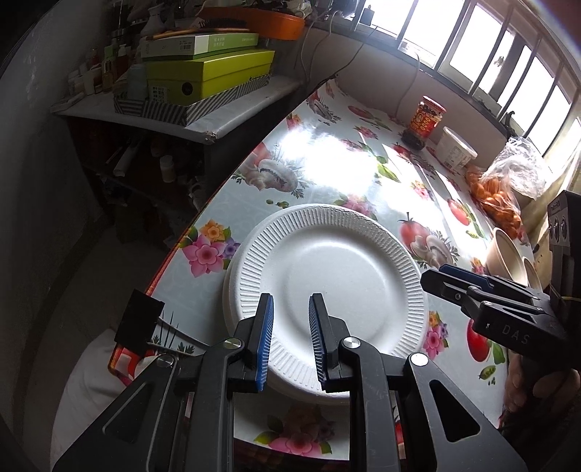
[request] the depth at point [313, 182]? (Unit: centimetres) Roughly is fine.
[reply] I'd say 28 centimetres.
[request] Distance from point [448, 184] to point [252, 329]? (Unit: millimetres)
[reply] About 523 millimetres, straight-line.
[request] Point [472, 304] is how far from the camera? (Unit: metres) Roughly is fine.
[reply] About 0.11 metres.
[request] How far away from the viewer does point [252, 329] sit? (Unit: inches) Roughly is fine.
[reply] 4 inches.
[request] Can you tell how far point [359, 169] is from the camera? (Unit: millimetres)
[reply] I'd say 322 millimetres.
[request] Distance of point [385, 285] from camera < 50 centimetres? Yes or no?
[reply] yes
